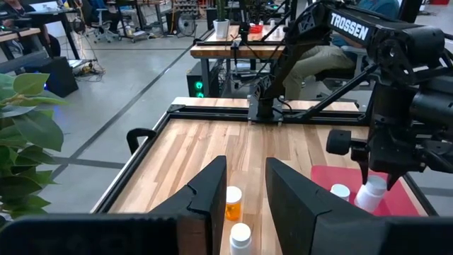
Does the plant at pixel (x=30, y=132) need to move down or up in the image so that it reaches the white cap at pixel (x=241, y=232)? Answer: Down.
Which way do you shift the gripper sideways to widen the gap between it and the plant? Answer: Right.
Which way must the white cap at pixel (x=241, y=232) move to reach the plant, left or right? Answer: Left.
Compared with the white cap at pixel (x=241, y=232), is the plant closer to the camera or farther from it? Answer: Closer.
